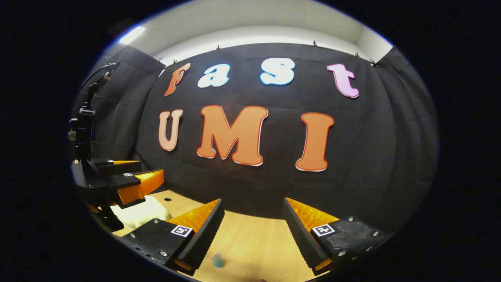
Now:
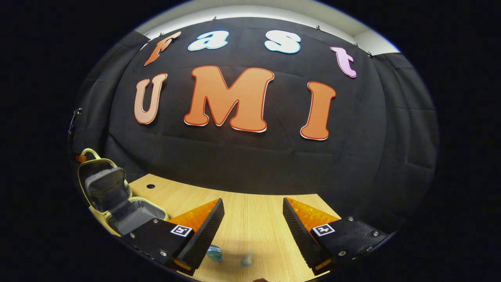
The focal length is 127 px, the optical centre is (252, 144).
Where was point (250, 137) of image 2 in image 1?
[249, 169]
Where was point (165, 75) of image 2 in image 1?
[181, 111]
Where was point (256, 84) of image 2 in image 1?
[252, 122]
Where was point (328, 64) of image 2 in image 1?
[325, 88]
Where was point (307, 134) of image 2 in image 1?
[303, 166]
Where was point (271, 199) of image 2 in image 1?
[269, 224]
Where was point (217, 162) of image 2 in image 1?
[224, 188]
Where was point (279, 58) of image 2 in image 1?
[274, 91]
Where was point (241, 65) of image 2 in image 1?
[240, 103]
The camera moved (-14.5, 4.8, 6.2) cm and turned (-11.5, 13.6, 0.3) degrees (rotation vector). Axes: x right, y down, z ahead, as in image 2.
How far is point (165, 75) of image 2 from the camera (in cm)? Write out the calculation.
Same point in image 1: (181, 111)
Lens distortion: too large to triangulate
Estimated depth ≈ 44.0 cm
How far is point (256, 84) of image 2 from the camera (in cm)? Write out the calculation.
Same point in image 1: (252, 122)
Lens distortion: too large to triangulate
Estimated depth ≈ 45.7 cm
